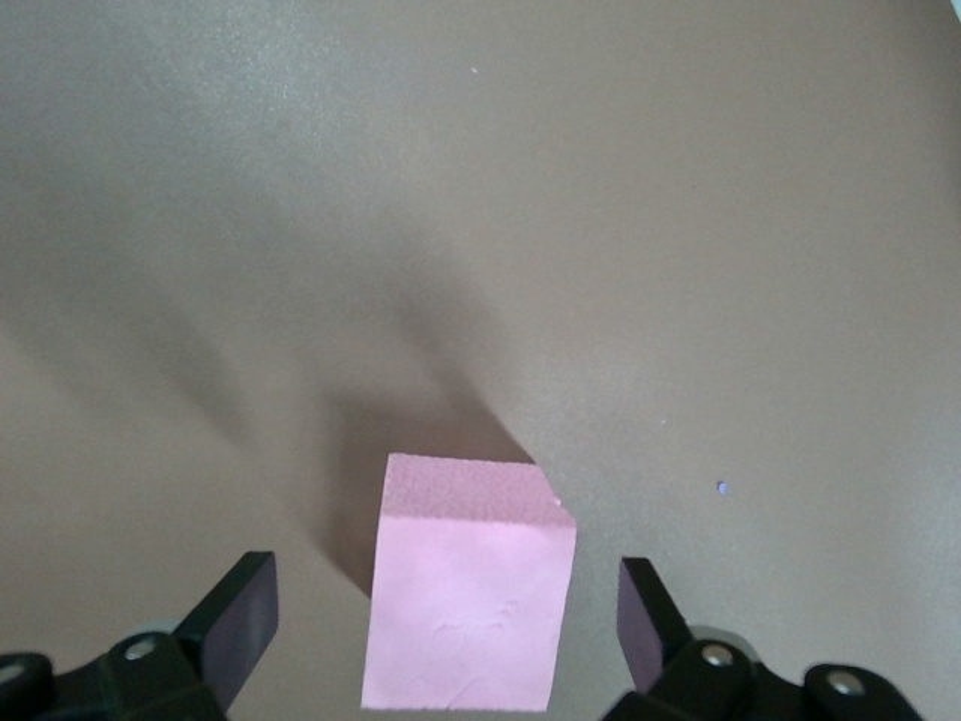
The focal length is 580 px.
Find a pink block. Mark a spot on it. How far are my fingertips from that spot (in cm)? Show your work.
Where the fingertips would meet: pixel (448, 587), depth: about 16.4 cm
Pink block: pixel (473, 586), depth: about 17.7 cm
Forward = object depth - fingertip depth = 17.7 - 16.4 = 1.3 cm
Right of the fingertips: about 0.7 cm
Down from the fingertips: about 0.4 cm
Straight-line distance = sqrt(forward^2 + right^2 + down^2) = sqrt(1.3^2 + 0.7^2 + 0.4^2) = 1.5 cm
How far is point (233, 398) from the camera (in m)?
0.217
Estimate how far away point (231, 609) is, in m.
0.123
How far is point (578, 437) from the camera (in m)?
0.236
